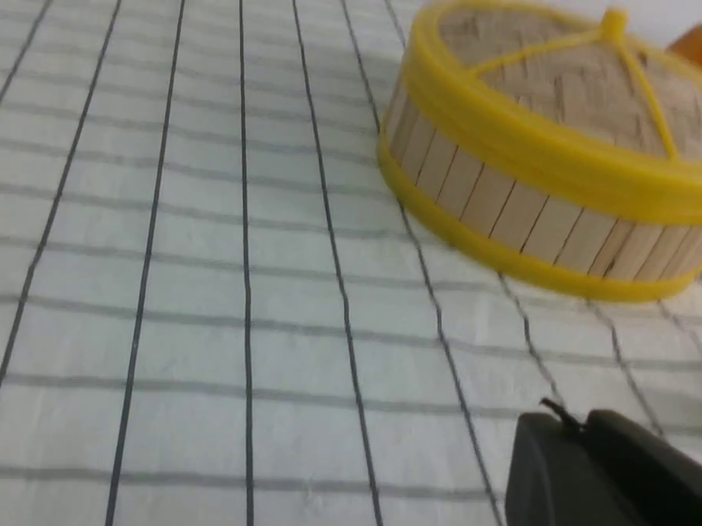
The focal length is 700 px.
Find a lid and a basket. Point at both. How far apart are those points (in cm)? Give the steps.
Lid: at (581, 94), depth ≈ 37.1 cm
Basket: at (519, 209), depth ≈ 37.1 cm
Gap in the image plane ≈ 6.9 cm
Depth gap = 37.1 − 37.1 = 0.0 cm
Distance = √(gap in the image plane² + depth gap²) = √(6.9² + 0.0²) = 6.9 cm
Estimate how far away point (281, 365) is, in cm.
30.3
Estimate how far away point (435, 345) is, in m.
0.33
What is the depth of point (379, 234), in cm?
39.4
